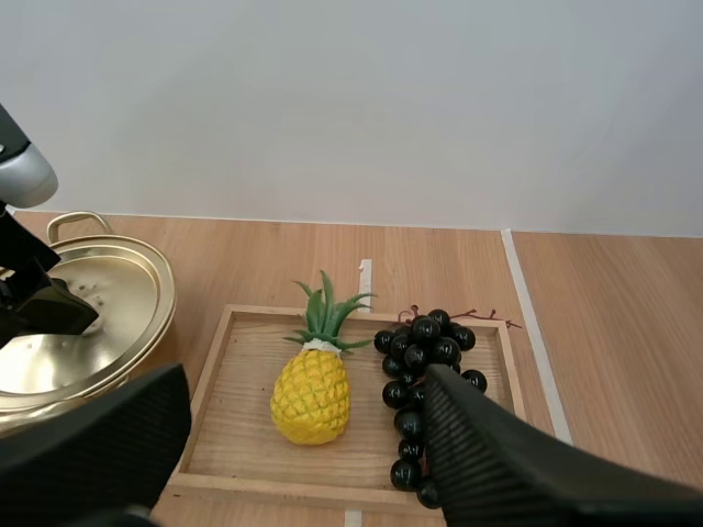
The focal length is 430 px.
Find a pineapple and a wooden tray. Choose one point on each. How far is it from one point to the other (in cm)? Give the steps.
Pineapple: at (311, 390), depth: about 29.7 cm
Wooden tray: at (237, 456), depth: about 32.2 cm
Difference across the image: about 8.3 cm
Depth difference = 32.2 - 29.7 = 2.5 cm
Straight-line distance = sqrt(difference across the image^2 + depth difference^2) = sqrt(8.3^2 + 2.5^2) = 8.7 cm
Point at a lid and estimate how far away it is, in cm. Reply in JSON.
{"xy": [121, 275], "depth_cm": 36.5}
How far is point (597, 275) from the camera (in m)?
0.461
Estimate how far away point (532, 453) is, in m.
0.068
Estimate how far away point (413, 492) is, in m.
0.291
